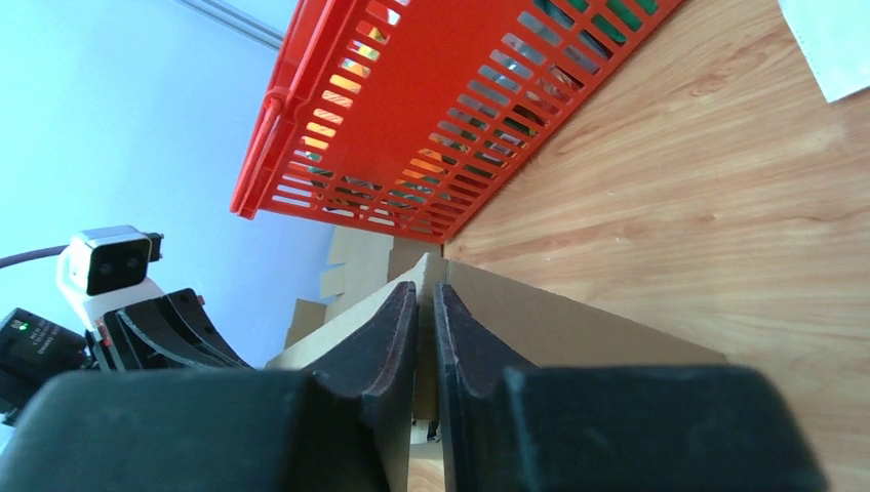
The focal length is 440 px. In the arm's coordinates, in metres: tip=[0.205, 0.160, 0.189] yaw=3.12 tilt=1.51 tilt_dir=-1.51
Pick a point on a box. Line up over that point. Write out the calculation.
Box: pixel (575, 323)
Where the gripper would land: (715, 384)
Offset right in the image ~ 0.012 m, ignoring height (the point only appears left of the landing spot because of the viewpoint)
Offset up in the image ~ 0.001 m
Image right, in the arm's axes = (cos(yaw), sin(yaw)) = (cos(3.12), sin(3.12)) = (-1.000, 0.022)
Image up, in the arm's axes = (-sin(yaw), cos(yaw)) = (-0.022, -1.000)
Move = offset right * image right + offset up * image up = 0.012 * (-1.000, 0.022) + 0.001 * (-0.022, -1.000) = (-0.012, -0.001) m
New position = tip + move = (0.205, 0.160) + (-0.012, -0.001) = (0.193, 0.159) m
Distance to move = sqrt((-0.012)**2 + (-0.001)**2) = 0.012 m
Already lined up (within 0.02 m)? 0.012 < 0.02, so yes
